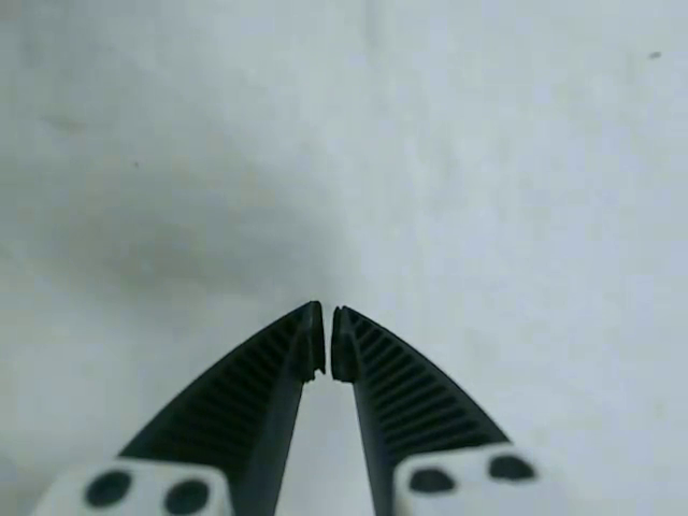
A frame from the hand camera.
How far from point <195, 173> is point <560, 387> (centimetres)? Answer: 12.0 centimetres
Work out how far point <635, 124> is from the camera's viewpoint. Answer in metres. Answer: 0.112 metres
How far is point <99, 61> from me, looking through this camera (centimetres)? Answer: 11.0 centimetres
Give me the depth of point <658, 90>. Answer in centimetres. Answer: 11.0 centimetres
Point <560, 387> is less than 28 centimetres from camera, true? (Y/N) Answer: Y
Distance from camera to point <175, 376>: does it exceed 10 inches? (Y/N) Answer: N
